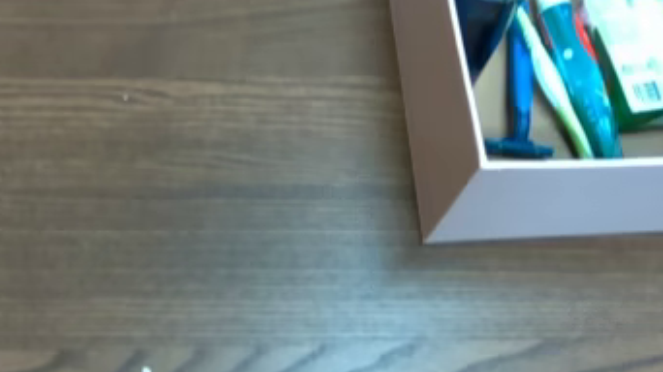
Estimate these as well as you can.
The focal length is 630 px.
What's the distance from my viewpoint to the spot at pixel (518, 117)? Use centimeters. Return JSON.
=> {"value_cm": 38.2}
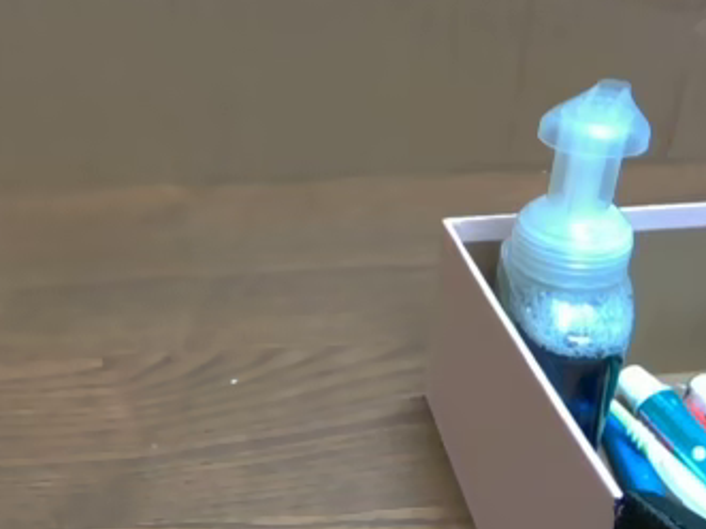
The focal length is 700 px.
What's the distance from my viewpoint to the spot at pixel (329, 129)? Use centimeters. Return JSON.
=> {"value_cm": 59.6}
